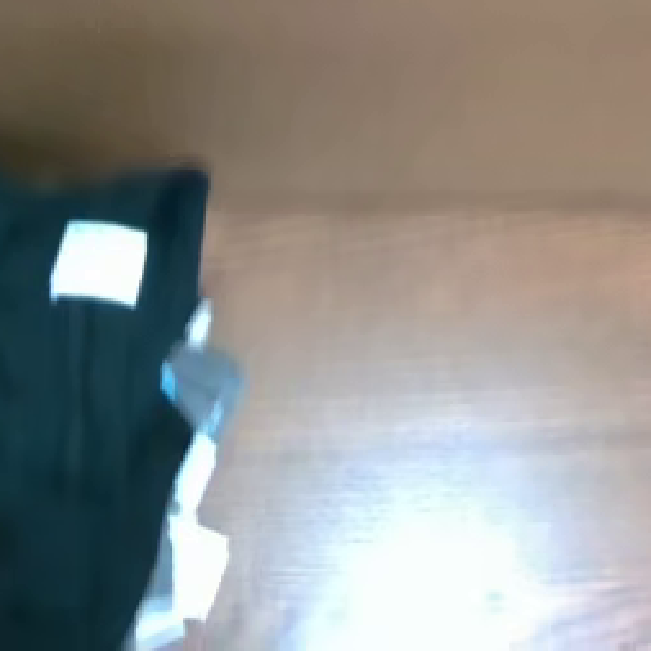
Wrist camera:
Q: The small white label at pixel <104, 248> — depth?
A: Estimated at 34.6 centimeters.
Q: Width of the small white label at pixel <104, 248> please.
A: 3.6 centimeters or so.
